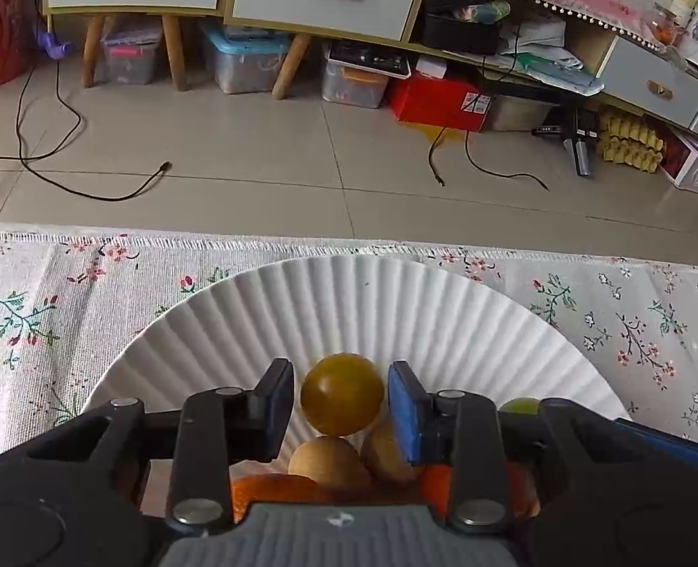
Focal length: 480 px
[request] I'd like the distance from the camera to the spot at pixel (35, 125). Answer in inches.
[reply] In camera coordinates, the spot at pixel (35, 125) has a depth of 30.3 inches.
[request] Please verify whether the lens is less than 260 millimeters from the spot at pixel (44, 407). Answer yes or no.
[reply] Yes
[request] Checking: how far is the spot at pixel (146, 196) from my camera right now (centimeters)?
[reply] The depth of the spot at pixel (146, 196) is 72.7 centimeters.
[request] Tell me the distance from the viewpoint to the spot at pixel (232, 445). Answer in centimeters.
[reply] The spot at pixel (232, 445) appears at a camera distance of 10.3 centimeters.
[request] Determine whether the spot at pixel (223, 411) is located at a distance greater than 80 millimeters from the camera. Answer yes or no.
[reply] Yes
